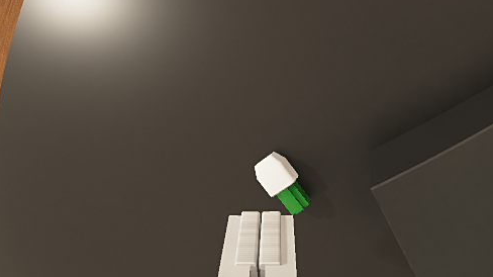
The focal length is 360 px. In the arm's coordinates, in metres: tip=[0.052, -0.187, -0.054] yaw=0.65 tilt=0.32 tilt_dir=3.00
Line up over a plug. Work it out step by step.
Plug: at (282, 182)
Spot straight below the gripper: (282, 192)
Gap right in the image ≈ 0.003 m
Gap up in the image ≈ 0.010 m
Image right, in the arm's axes = (cos(yaw), sin(yaw)) = (cos(0.65), sin(0.65)) = (0.796, 0.605)
Image up, in the arm's axes = (-sin(yaw), cos(yaw)) = (-0.605, 0.796)
Move = gap right · image right + gap up · image up = 0.003 · (0.796, 0.605) + 0.010 · (-0.605, 0.796) = (-0.004, 0.010) m
New position = tip + move = (0.052, -0.187) + (-0.004, 0.010) = (0.048, -0.177) m
Length of the move = √((-0.004)² + 0.010²) = 0.011 m
Lined up before the move (within 0.02 m)? 0.011 < 0.02, so yes
